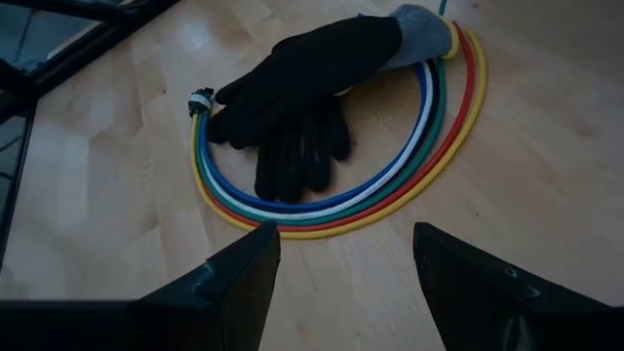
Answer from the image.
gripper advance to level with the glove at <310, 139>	6.3 inches.
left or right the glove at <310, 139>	Left.
